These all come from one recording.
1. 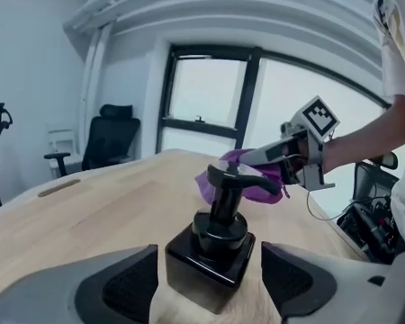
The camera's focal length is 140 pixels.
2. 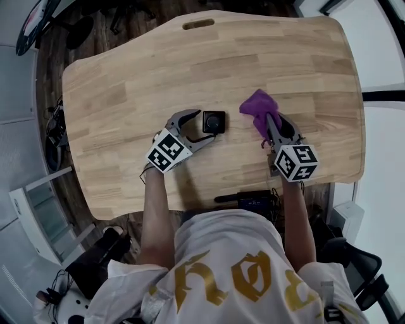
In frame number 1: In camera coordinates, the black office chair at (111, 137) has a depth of 113 cm.
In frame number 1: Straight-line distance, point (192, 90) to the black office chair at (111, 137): 93 cm.
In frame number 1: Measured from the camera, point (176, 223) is 21 cm away.
